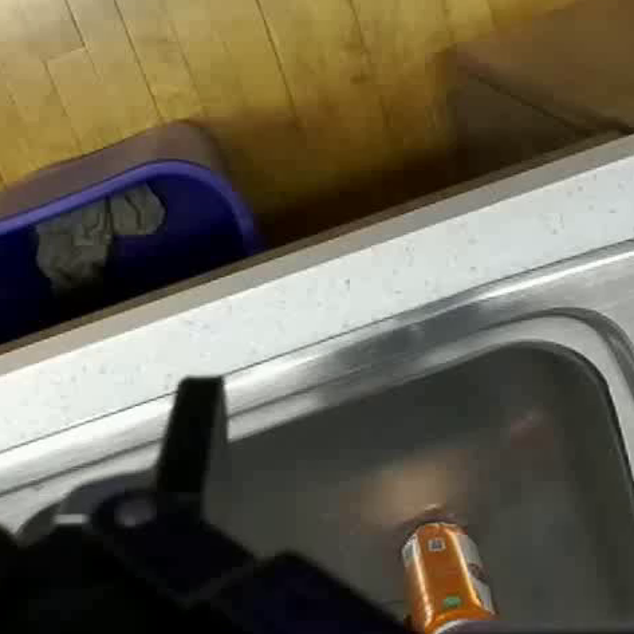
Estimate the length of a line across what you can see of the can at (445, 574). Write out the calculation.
Physical size ≈ 5.3 cm
Edges: (407, 582), (484, 568)
Apparent size = √((484 − 407)² + (582 − 568)²) = 78 px
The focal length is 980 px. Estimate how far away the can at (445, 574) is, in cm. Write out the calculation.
Depth = focal length × physical size ÷ apparent size = 980 × 5.3 ÷ 78 = 66.6 cm
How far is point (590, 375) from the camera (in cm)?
54.2
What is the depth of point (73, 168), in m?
1.192
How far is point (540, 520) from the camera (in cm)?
68.0
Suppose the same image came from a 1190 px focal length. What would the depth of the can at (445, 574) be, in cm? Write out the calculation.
Depth = focal length × physical size ÷ apparent size = 1190 × 5.3 ÷ 78 = 80.9 cm
